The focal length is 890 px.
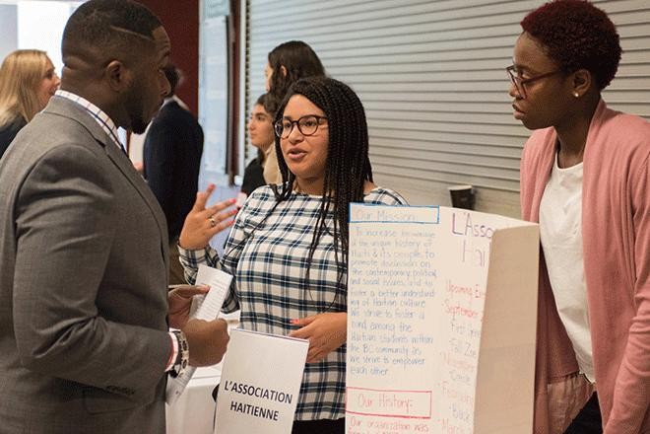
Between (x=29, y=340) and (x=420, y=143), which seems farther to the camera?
(x=420, y=143)

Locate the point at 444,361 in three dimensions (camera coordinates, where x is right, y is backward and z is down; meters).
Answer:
(0.26, -1.92, 0.31)

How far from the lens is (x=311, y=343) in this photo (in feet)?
7.49

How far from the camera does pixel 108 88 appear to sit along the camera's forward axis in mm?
1737

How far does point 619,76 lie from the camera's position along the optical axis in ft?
10.5

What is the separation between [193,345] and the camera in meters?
1.91

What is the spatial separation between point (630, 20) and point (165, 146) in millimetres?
2483

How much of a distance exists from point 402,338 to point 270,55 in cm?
241

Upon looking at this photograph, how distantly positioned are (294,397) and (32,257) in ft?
2.84

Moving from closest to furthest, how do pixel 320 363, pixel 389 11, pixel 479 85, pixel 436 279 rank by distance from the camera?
1. pixel 436 279
2. pixel 320 363
3. pixel 479 85
4. pixel 389 11

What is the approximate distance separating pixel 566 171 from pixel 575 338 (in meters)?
0.41

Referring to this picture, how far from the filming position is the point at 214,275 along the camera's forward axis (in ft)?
7.61

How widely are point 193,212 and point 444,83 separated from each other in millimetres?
2040

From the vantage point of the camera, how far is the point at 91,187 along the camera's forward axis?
1588 millimetres

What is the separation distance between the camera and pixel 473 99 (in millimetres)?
3996

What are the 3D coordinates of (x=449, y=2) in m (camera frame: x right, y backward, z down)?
(0.58, -4.15, -1.00)

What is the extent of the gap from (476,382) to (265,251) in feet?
2.79

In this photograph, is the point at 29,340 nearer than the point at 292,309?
Yes

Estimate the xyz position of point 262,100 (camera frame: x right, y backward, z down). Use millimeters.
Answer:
(-321, -4547, -599)

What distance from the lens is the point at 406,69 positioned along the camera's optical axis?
451 centimetres

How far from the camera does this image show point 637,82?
10.2ft

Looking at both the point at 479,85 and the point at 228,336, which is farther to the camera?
the point at 479,85

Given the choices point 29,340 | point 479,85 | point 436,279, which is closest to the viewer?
point 29,340
